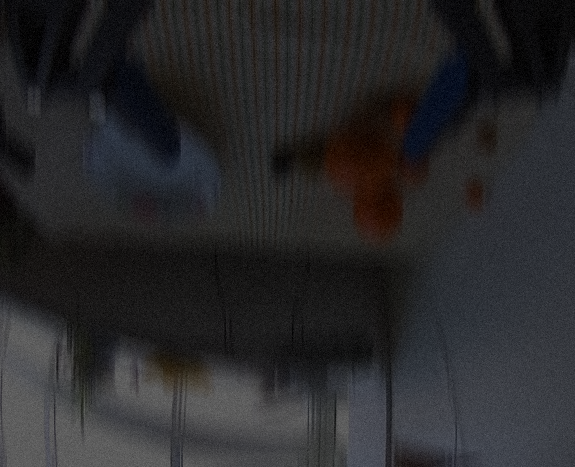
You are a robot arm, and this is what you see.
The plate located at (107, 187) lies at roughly 29 centimetres from the camera.
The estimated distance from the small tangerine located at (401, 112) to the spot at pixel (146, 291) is 64 centimetres.
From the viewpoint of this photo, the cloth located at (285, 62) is 19 centimetres away.
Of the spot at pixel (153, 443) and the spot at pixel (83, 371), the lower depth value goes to the spot at pixel (83, 371).
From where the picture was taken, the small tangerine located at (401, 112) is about 20 centimetres away.
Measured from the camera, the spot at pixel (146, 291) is 58 centimetres away.
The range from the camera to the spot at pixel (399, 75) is 19 centimetres.
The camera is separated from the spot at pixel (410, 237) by 41 centimetres.
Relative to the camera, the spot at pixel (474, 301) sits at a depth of 31 centimetres.
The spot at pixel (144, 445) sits 88 centimetres from the camera.
